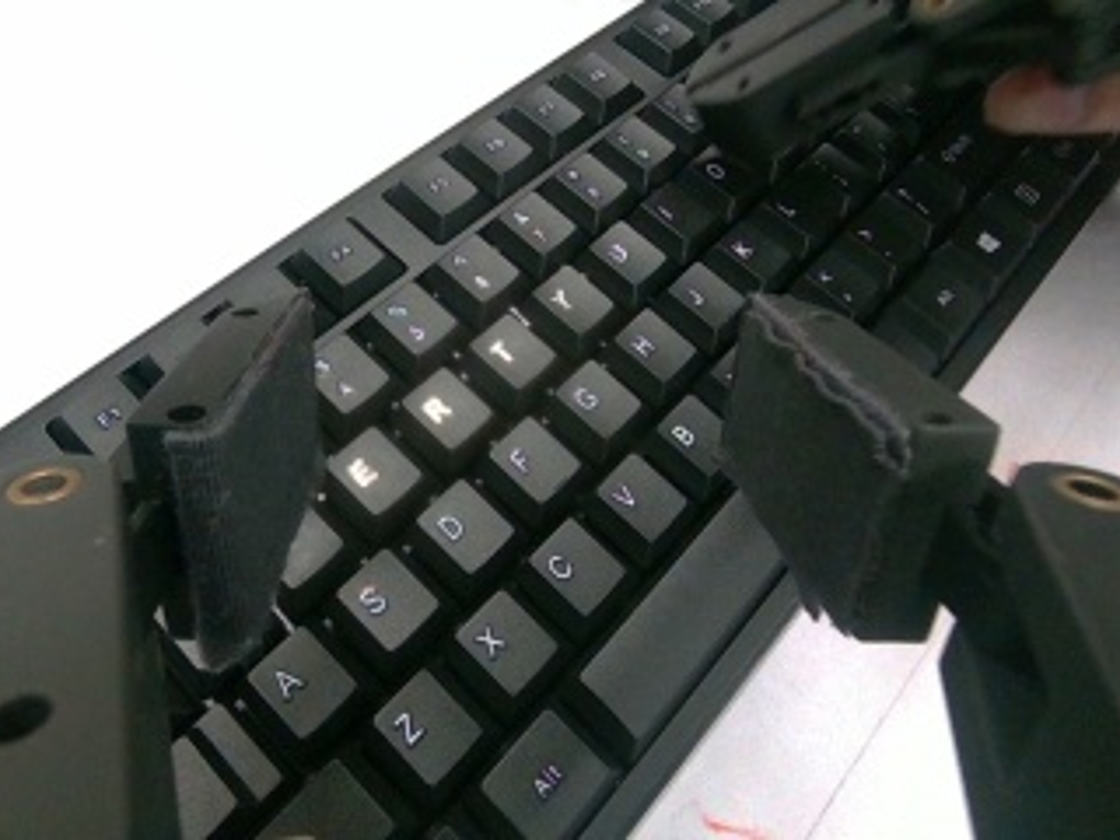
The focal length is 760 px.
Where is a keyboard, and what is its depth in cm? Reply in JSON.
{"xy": [495, 673], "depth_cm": 12.6}
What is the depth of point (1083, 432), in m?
0.184
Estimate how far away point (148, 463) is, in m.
0.078
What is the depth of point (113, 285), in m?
0.175
